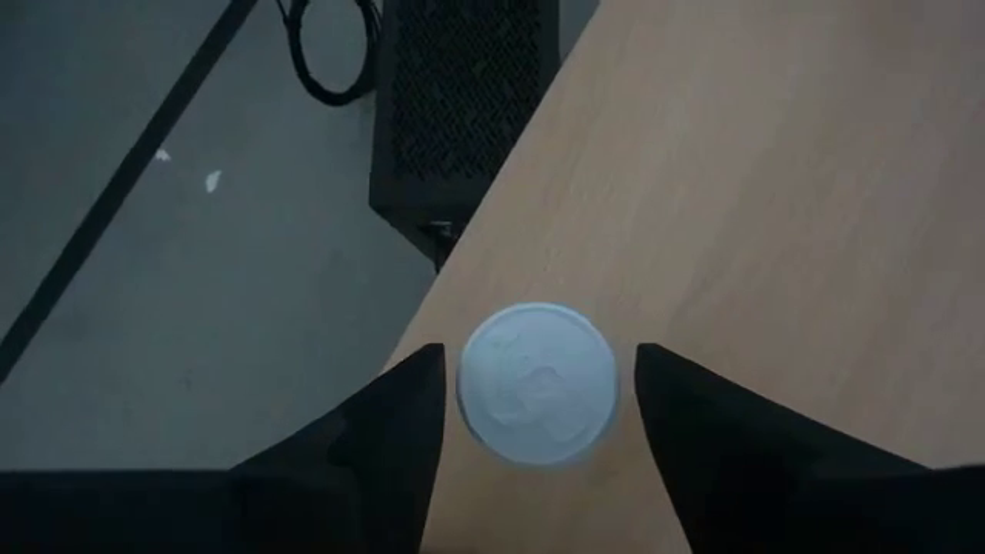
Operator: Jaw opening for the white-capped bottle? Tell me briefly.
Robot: The real width of the white-capped bottle is roughly 1.3 inches.
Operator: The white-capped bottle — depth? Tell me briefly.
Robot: From the lens, the white-capped bottle is about 3.9 inches away.
